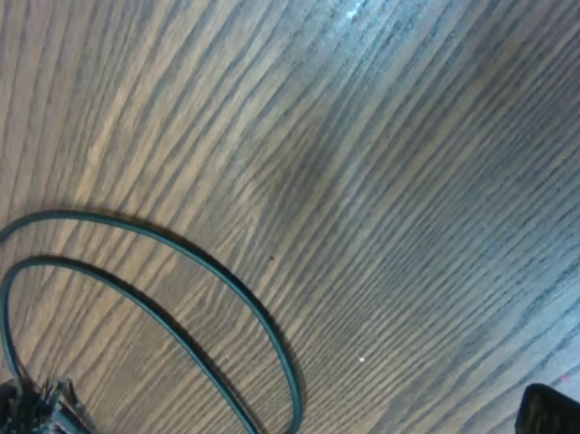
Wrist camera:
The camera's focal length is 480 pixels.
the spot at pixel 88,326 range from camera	25 cm.
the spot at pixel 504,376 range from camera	18 cm.
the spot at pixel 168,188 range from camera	19 cm.
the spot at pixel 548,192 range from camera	15 cm.
